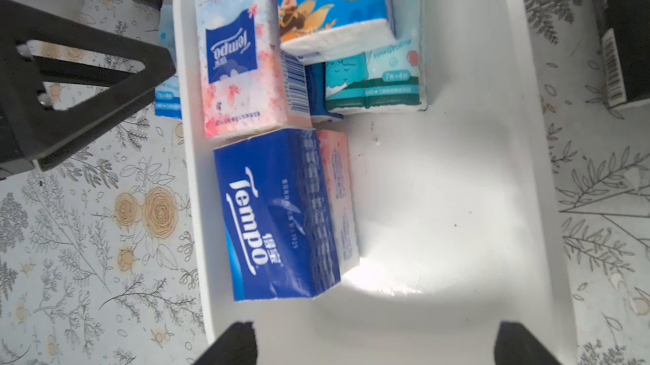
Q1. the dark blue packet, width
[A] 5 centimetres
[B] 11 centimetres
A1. [A] 5 centimetres

